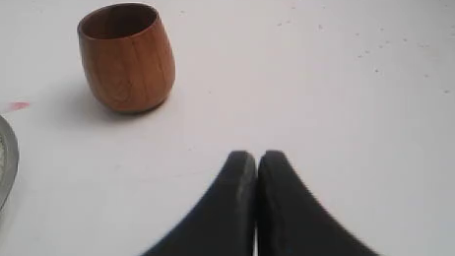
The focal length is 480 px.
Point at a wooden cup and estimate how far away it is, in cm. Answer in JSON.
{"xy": [128, 65], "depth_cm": 38.0}
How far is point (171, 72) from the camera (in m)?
0.42
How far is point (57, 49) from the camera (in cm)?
51.6
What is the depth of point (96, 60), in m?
0.38
